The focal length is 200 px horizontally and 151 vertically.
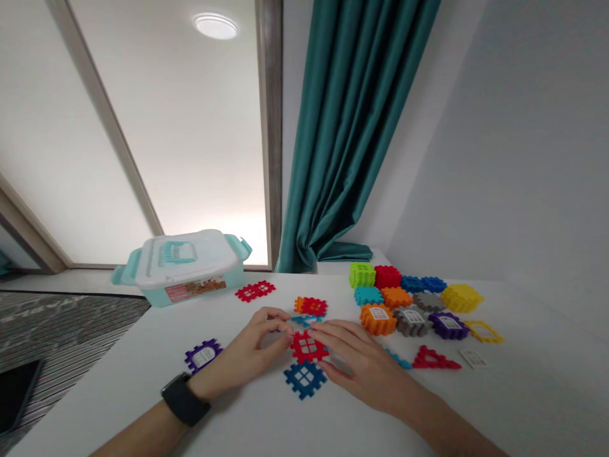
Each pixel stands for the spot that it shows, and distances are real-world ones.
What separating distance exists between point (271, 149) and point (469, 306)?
3.213 ft

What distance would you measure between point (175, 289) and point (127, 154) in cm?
106.4

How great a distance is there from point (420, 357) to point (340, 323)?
0.185 meters

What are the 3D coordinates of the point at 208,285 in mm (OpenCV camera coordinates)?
(-223, 176, 448)

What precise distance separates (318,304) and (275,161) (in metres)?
0.823

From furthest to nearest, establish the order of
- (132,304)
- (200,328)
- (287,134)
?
(287,134), (132,304), (200,328)

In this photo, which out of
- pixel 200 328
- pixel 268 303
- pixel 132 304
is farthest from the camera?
pixel 132 304

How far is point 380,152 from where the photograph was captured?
0.786m

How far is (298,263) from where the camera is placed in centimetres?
123.6

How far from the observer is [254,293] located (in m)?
0.475

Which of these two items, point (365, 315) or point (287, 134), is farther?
point (287, 134)

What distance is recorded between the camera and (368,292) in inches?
17.90

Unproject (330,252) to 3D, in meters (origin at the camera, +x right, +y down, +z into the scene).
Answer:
(0.142, 0.178, 1.114)

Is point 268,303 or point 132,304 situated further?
point 132,304

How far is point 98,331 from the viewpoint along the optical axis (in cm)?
53.4

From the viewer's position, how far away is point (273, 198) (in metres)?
1.044

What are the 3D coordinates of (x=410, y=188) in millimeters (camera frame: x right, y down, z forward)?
(538, -268, 1037)

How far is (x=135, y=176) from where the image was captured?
1.028 m

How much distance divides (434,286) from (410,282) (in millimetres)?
56

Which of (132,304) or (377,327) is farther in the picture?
(132,304)

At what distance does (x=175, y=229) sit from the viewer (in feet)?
4.884

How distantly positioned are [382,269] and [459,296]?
0.537ft

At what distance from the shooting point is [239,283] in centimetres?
49.5
